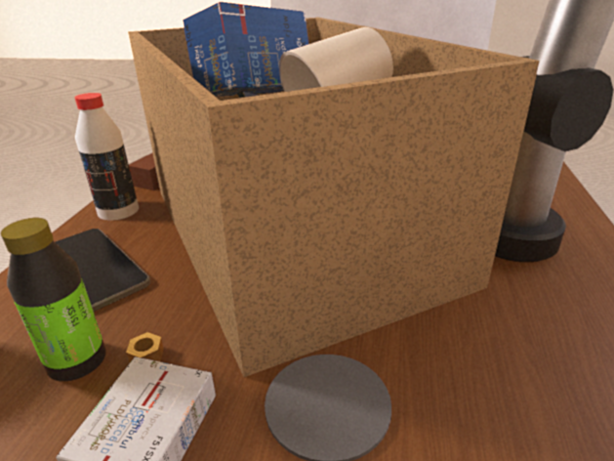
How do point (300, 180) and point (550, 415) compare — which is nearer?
point (300, 180)

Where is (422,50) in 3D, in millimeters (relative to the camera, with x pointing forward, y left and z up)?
(452, -115, 179)

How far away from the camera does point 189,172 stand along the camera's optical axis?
37.1cm

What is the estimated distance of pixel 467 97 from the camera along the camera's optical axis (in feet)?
1.10

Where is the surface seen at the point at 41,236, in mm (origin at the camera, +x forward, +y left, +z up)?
(319, 187, -4)

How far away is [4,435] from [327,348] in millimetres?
250

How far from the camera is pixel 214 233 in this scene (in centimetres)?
33.5

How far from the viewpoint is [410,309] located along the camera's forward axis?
0.42m

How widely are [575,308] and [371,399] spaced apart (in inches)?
9.15

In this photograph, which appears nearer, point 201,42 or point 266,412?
point 266,412

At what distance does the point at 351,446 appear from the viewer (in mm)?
310

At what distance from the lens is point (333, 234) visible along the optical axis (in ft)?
1.11

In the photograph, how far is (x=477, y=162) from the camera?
371 mm

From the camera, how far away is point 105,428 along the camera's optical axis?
0.983ft

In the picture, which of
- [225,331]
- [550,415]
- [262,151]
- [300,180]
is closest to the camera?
[262,151]

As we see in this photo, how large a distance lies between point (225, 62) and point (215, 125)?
207 mm

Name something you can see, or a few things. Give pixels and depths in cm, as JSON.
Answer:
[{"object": "coaster", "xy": [328, 409], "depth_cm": 33.6}, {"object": "phone", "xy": [103, 268], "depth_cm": 49.1}, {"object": "bottle", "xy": [52, 301], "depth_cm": 33.1}, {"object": "nut", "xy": [145, 345], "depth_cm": 39.5}]

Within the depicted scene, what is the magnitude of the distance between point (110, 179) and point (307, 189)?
363 millimetres
